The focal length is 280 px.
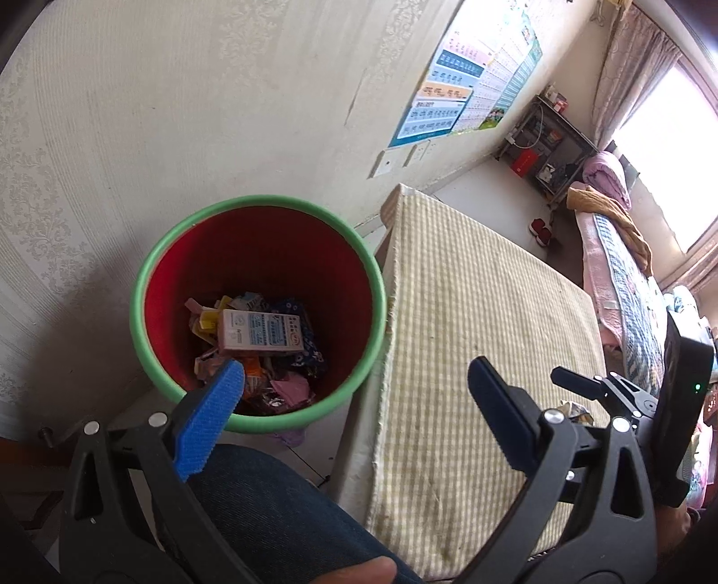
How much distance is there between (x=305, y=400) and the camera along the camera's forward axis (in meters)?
0.302

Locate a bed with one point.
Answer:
(628, 270)

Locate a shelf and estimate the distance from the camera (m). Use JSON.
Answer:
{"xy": [543, 144], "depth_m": 1.822}

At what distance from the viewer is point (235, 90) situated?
228 mm

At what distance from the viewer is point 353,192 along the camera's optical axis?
67.1cm

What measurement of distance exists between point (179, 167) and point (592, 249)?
50.28 inches

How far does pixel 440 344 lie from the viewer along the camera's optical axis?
0.979ft

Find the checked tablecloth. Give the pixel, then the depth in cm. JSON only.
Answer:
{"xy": [471, 306], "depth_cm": 34.6}

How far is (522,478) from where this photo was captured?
230 millimetres

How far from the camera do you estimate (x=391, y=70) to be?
0.379 metres

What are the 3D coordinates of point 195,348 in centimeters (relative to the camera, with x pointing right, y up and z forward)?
(-22.6, -9.3, 33.1)

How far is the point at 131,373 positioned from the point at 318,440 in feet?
1.510

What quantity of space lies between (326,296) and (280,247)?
3.50 inches

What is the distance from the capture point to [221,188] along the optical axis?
0.335m

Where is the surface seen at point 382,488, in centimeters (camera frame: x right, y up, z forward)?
(2.2, -18.2, 19.3)

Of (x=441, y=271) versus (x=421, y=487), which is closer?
(x=421, y=487)

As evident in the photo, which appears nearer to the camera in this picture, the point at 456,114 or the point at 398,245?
the point at 398,245

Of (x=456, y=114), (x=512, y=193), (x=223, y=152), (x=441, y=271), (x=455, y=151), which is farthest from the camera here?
(x=512, y=193)

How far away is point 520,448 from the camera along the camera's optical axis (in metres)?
0.061

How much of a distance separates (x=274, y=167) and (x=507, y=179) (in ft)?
6.704
